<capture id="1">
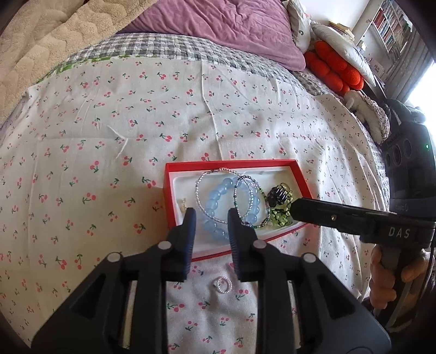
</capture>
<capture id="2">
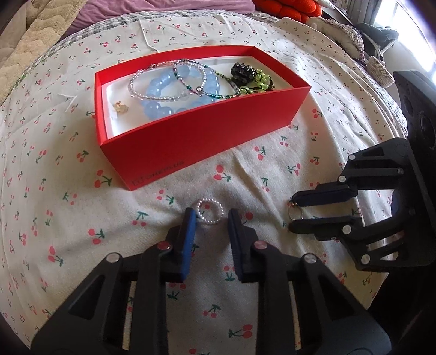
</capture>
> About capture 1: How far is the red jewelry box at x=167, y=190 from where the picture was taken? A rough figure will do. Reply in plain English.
151 mm from the camera.
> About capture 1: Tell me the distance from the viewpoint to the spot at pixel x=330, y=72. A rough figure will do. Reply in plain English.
I'd say 617 mm.
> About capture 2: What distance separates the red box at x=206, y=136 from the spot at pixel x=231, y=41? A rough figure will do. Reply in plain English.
I get 268 mm.
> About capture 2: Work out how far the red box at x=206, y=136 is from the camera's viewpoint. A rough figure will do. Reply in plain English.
It's about 112 mm away.
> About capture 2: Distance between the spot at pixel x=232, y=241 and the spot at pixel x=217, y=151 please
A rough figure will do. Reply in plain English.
75 mm
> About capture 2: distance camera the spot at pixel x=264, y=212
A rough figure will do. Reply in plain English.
The depth is 126 mm.
